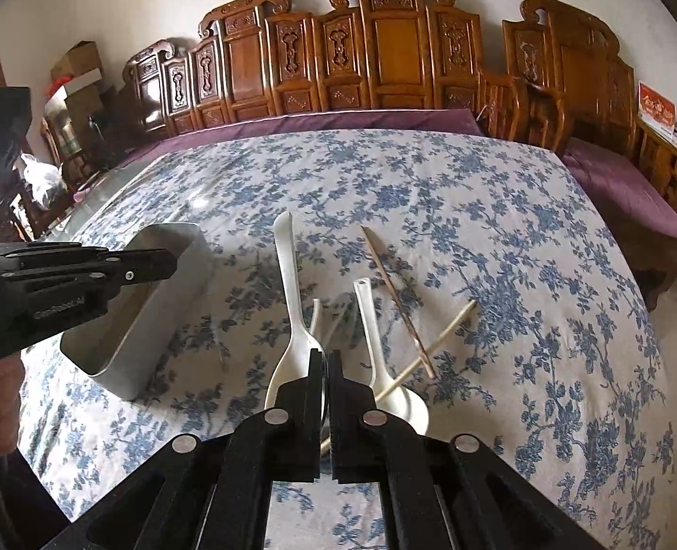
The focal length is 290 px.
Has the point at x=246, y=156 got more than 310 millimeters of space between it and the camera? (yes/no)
yes
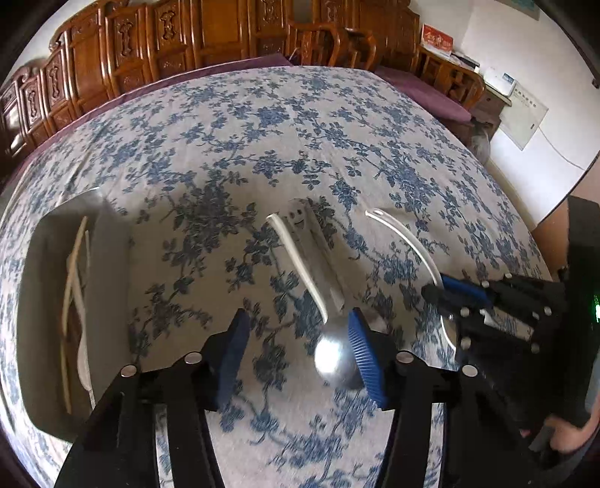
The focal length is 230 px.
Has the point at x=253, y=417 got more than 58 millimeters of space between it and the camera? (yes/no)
yes
